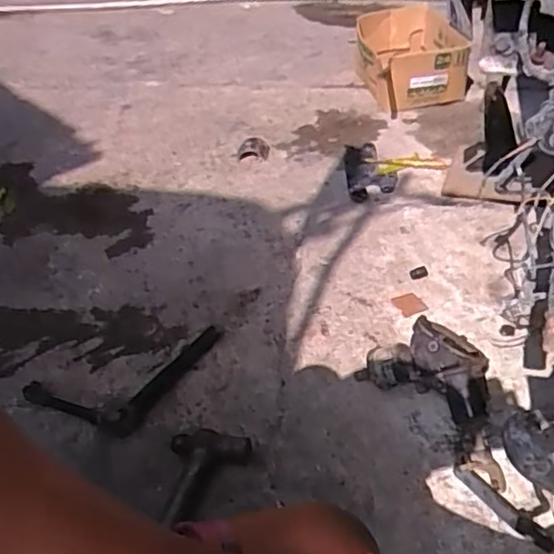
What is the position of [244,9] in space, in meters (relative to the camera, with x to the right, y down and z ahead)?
(-0.139, -1.115, 2.661)

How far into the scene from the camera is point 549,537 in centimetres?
74.4

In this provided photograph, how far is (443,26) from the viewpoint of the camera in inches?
74.25

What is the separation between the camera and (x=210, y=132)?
5.534ft

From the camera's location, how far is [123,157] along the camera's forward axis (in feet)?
5.19

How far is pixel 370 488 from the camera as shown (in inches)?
31.95

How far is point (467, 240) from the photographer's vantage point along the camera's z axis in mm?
1222

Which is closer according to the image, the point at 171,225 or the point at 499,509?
the point at 499,509

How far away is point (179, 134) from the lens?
1686 millimetres

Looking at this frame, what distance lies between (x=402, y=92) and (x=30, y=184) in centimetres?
102.2

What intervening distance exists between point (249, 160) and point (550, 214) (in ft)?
3.07

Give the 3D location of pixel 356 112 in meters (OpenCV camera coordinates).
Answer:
(0.220, -0.455, 1.751)

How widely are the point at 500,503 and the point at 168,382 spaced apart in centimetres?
53.5

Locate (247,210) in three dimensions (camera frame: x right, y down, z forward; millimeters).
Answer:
(-67, -149, 1398)

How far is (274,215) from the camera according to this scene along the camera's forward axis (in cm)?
137.3

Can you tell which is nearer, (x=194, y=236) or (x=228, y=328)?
(x=228, y=328)

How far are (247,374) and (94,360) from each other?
0.28 meters

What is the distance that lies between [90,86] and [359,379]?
1.44m

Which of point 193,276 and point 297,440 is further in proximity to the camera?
point 193,276

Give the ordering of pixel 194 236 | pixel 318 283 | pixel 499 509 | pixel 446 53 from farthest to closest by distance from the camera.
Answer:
pixel 446 53, pixel 194 236, pixel 318 283, pixel 499 509

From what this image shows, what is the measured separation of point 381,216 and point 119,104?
95.7 cm

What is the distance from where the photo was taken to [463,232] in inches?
48.93

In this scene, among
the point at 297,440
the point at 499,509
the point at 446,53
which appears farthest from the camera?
the point at 446,53
